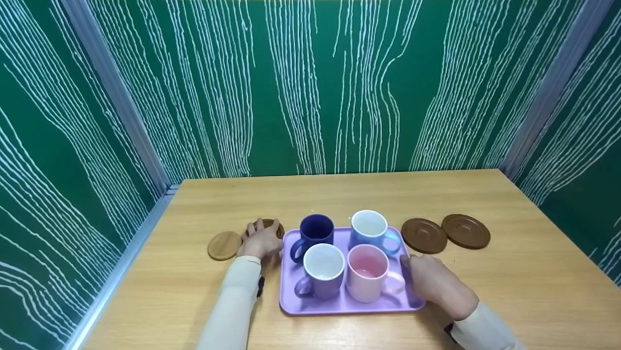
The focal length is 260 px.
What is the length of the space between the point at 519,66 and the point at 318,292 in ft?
2.562

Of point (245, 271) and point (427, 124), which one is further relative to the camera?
point (427, 124)

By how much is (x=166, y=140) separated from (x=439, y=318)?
875 millimetres

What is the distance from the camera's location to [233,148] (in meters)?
0.854

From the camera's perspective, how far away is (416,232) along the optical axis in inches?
26.23

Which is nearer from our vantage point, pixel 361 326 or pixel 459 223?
pixel 361 326

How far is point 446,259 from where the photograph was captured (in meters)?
0.611

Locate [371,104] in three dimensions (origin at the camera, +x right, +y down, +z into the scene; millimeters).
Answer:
(211, -211, 743)

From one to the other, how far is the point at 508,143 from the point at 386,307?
0.690 m

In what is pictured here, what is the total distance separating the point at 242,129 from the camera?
0.805 meters

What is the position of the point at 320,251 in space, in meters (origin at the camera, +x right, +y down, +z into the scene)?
(0.044, 0.150, 0.520)

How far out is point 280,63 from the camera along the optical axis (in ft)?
2.231

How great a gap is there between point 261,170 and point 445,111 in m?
0.614

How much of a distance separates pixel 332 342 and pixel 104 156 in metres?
0.723

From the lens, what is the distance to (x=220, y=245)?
676 millimetres

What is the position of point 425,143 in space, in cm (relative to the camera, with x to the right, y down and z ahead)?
(41.3, -11.0, 83.2)

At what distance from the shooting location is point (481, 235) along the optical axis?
64.7cm

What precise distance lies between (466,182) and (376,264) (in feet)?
1.658

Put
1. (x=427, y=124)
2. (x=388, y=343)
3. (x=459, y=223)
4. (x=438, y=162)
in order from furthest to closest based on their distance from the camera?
(x=438, y=162) → (x=427, y=124) → (x=459, y=223) → (x=388, y=343)

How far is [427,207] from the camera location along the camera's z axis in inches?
29.15

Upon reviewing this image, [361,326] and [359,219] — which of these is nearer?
[361,326]

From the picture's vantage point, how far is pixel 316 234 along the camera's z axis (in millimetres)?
581

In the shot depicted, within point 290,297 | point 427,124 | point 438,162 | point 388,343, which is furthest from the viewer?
point 438,162
